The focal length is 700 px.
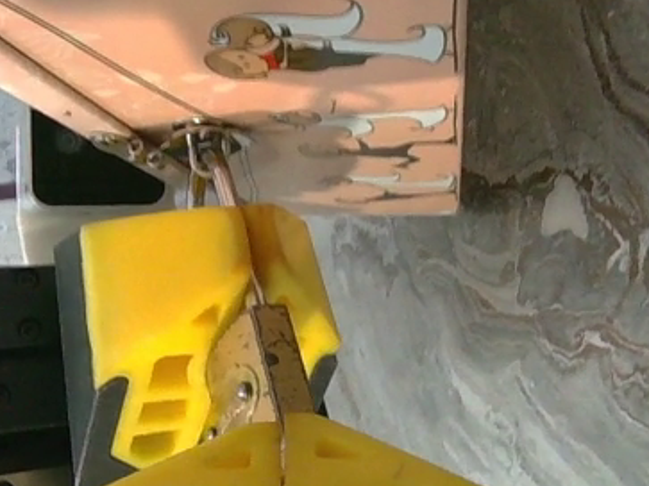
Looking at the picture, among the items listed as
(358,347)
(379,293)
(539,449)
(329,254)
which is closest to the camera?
(539,449)

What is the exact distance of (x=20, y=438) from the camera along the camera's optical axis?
0.174 m

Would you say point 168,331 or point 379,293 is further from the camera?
point 379,293

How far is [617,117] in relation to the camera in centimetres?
18.0

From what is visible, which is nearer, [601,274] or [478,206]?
[601,274]

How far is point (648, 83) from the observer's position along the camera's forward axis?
0.170 meters

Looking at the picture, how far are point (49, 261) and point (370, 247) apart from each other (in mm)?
177

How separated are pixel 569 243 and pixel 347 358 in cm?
19.7

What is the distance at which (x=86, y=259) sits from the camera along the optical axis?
0.460 feet

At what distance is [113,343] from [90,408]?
0.056 feet

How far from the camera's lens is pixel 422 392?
28.4cm

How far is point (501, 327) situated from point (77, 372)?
13.6 centimetres

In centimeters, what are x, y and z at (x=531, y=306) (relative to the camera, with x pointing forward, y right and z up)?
(21.3, 6.1, -1.8)

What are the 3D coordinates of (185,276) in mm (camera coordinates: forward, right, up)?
(130, -26, -6)

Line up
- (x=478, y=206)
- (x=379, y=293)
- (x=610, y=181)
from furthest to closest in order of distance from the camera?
(x=379, y=293), (x=478, y=206), (x=610, y=181)

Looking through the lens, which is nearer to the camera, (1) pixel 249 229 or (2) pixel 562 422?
(1) pixel 249 229

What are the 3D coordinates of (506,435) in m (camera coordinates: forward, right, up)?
(0.223, 0.055, -0.059)

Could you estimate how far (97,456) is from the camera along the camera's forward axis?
5.76 inches

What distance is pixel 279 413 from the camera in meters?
0.113

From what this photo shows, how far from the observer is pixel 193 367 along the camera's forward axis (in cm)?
13.9

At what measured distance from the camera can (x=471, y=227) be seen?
25.1 cm

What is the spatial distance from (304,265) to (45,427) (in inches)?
3.35

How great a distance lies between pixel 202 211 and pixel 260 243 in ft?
0.042
